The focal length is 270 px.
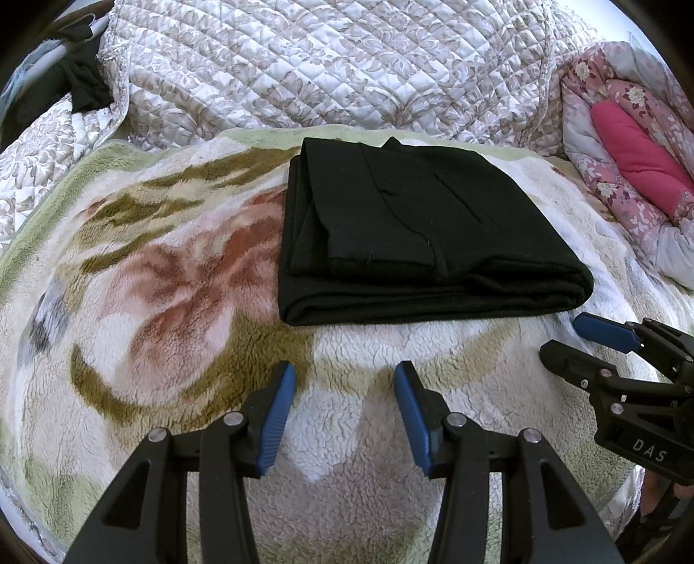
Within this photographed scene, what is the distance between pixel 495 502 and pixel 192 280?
22.0 centimetres

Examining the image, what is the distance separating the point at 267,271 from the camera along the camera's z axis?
0.151 meters

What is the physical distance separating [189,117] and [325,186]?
1.104 feet

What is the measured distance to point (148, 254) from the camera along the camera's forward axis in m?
0.167

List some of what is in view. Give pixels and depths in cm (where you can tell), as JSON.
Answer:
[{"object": "black pants", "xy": [416, 234], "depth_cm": 12.7}, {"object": "quilted beige bedspread", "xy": [325, 65]}, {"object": "fleece floral blanket", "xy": [173, 303], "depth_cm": 15.5}]

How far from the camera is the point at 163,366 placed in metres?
0.121

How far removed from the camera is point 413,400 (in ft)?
0.286

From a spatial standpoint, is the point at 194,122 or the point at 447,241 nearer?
the point at 447,241

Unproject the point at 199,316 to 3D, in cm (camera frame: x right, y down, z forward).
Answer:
(-8.7, 1.1, 14.5)

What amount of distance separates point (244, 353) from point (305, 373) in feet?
0.109

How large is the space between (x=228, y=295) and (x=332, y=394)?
0.086m

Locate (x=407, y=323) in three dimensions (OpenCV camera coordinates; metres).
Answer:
(0.033, 0.013, 0.134)

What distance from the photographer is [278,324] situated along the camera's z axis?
0.435 ft

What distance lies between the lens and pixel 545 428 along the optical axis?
0.309ft

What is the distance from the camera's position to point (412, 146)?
23.8cm

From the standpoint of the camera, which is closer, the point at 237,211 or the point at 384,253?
the point at 384,253

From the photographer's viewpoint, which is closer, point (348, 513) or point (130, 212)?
point (348, 513)

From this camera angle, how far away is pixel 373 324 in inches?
5.27
